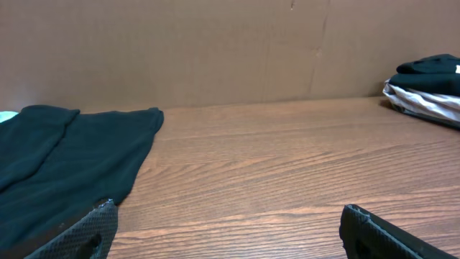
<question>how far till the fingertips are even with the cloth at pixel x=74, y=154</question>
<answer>26.5cm</answer>
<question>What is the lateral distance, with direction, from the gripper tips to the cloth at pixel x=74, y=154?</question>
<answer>26.7cm left</answer>
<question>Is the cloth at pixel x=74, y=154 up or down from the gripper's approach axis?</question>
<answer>down</answer>
